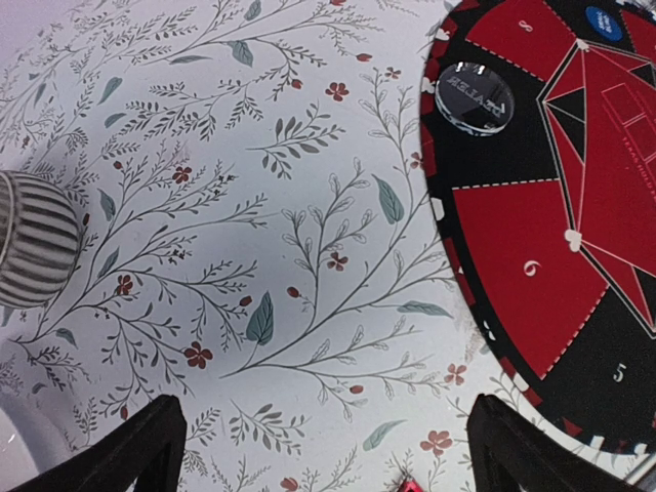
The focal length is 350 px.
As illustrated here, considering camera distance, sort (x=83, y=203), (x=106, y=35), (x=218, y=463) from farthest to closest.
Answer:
(x=106, y=35), (x=83, y=203), (x=218, y=463)

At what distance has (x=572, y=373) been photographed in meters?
0.19

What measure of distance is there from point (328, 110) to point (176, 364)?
20.4 centimetres

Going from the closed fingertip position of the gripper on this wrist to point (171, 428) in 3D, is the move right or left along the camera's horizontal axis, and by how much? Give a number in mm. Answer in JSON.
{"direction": "left", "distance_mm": 45}

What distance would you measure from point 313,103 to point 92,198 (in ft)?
0.62

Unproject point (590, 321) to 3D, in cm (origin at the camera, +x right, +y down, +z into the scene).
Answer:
(18.6, 5.6, 19.2)

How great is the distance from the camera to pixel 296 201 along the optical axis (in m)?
0.23

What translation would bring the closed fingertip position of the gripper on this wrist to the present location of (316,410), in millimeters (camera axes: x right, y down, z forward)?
(-6, 52, 105)

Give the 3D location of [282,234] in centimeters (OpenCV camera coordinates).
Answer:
(-2.7, -0.5, 22.1)

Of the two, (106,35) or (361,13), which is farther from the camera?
(106,35)

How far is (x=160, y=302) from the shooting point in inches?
8.58

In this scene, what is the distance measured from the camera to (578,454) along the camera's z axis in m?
0.17

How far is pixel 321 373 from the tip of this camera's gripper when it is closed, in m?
0.11

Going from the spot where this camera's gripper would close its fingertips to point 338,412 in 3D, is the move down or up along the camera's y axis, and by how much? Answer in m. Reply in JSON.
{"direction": "down", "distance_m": 0.053}

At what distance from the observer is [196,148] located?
0.24 meters

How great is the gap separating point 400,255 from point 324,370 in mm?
85

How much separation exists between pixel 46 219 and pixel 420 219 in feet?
0.82

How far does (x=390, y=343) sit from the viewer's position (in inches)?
8.01

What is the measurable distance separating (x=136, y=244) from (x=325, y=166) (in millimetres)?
145

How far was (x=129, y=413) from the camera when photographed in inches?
8.03

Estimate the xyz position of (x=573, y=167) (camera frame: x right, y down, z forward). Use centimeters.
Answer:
(18.7, -5.6, 21.4)

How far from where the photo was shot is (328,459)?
191mm

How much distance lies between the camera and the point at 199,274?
220 mm

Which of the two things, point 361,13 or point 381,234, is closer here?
point 381,234

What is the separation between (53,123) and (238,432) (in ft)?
1.07

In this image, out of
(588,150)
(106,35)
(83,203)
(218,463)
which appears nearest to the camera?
(218,463)

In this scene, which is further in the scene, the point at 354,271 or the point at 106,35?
the point at 106,35
